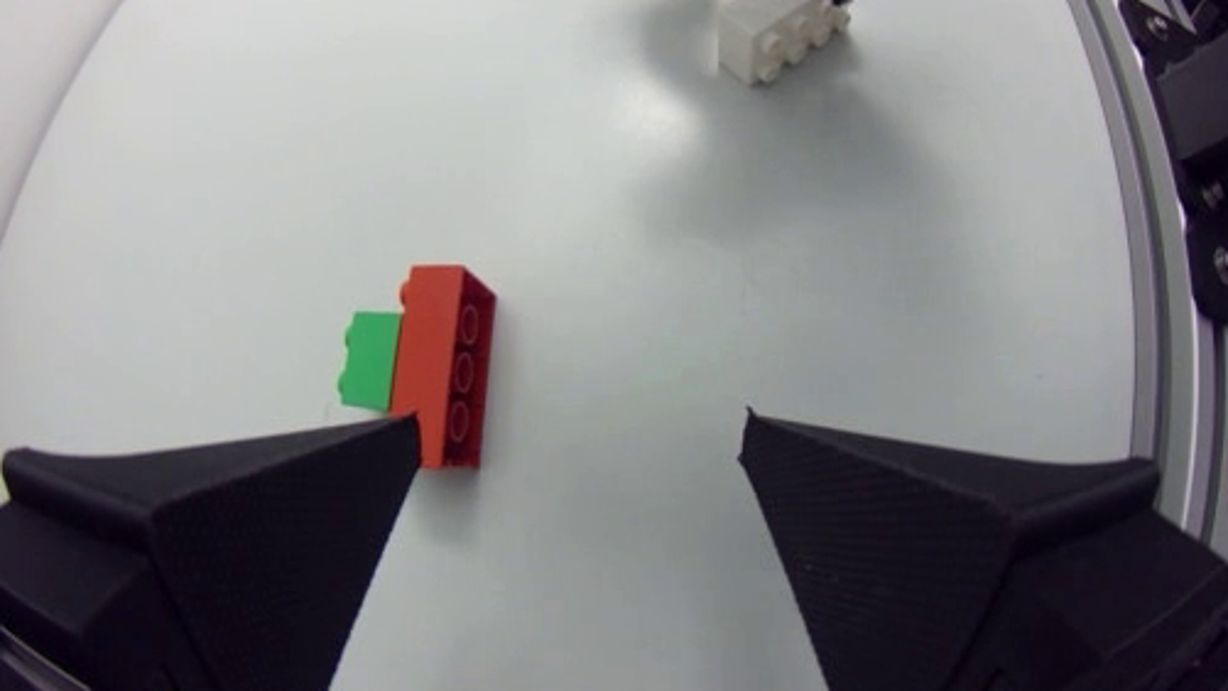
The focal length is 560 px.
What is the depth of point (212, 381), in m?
0.219
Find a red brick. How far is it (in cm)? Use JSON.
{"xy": [452, 363], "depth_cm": 16.5}
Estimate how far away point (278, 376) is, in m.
0.211
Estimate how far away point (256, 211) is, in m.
0.244
